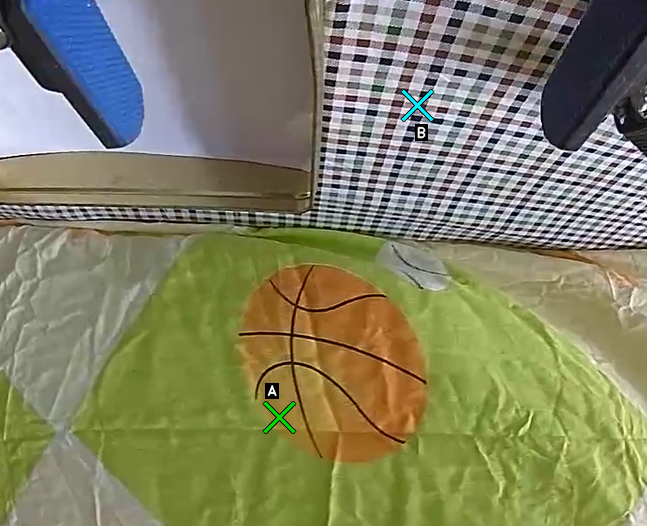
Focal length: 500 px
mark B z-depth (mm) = 281
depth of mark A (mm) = 376
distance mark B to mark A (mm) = 253
